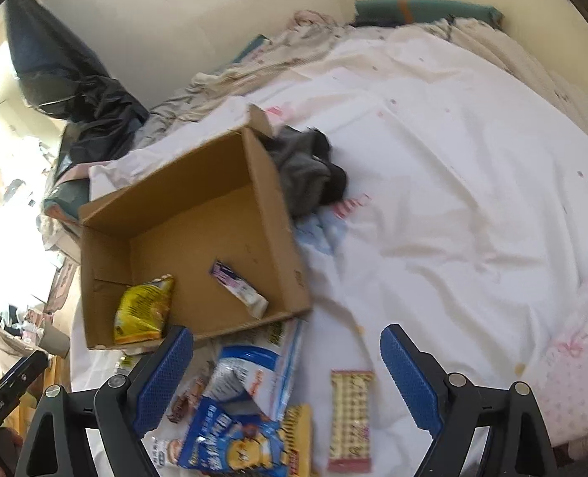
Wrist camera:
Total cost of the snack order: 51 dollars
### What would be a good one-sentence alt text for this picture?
A gripper with blue pads reaches over a white sheet where colorful packages lie beside an open cardboard box.

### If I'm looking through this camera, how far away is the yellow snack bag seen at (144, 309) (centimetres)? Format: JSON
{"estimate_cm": 28.1}

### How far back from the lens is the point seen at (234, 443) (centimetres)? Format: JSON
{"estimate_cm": 15.8}

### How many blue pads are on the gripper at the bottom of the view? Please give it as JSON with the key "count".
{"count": 2}

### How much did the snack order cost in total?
The snack order cost 51 dollars in total.

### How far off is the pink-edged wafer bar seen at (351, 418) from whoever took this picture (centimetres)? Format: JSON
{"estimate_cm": 17.2}

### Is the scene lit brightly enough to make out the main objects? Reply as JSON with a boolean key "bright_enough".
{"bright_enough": true}

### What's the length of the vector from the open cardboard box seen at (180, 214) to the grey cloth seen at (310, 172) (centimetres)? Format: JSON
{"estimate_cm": 19.4}

